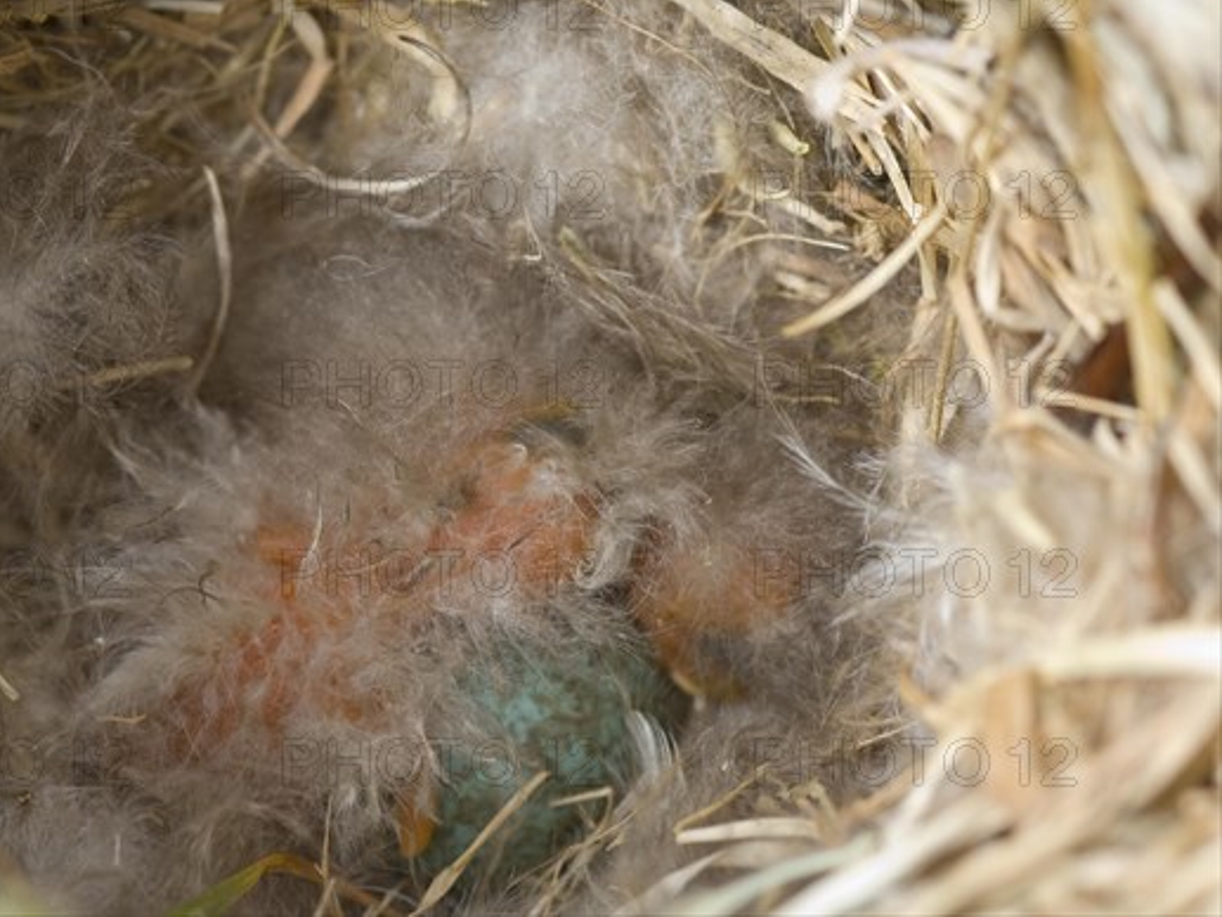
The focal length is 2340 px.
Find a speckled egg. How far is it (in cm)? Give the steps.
Position in the image: (537, 738)
Edges: (424, 873), (641, 644)
Size in pixels = √((641 - 424)² + (873 - 644)²) = 315 px
True size ≈ 2.0 cm
Distance from the camera = focal length × true size / size in pixels = 2340 × 2.0 / 315 = 14.9 cm
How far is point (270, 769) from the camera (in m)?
0.149
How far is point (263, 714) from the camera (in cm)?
14.8
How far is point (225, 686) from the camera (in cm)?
14.9
